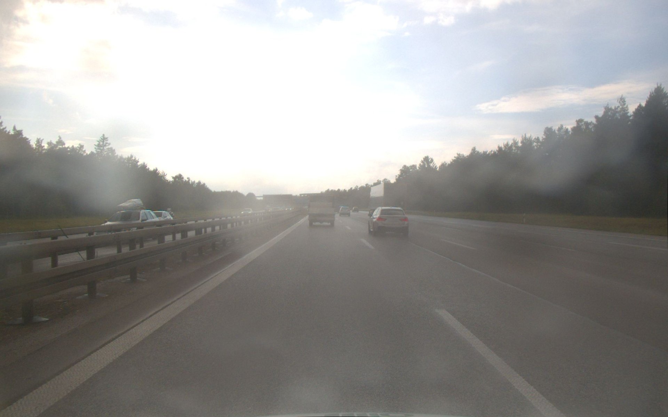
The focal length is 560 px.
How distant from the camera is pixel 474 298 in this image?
9.48 metres

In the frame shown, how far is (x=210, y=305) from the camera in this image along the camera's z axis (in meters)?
8.71

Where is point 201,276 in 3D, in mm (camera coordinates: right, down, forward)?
(-3017, 1491, 12261)

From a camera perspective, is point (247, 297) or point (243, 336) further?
point (247, 297)

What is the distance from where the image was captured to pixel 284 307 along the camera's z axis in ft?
28.5

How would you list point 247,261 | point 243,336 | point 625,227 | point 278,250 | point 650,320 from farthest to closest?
point 625,227 → point 278,250 → point 247,261 → point 650,320 → point 243,336

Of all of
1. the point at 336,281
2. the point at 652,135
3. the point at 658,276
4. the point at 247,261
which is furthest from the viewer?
the point at 652,135

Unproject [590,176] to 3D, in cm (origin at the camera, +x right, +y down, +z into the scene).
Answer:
(2716, -296, 6089)

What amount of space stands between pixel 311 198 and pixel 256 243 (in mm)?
20517

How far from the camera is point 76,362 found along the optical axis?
5.68 meters

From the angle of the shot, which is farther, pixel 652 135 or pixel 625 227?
pixel 652 135

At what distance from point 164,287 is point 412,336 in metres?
5.84

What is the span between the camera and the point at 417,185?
6079 cm

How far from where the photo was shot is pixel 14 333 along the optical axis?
22.3ft

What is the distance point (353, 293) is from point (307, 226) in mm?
31359

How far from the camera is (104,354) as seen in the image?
5804mm

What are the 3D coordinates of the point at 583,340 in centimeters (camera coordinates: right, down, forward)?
(285, 150, 655)

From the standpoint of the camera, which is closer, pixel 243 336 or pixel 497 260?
pixel 243 336

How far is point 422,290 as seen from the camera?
1023cm

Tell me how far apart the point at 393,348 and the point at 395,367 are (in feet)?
2.39

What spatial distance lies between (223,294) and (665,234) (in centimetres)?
3224

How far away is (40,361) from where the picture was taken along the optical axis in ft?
18.4

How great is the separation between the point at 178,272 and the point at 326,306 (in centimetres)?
536
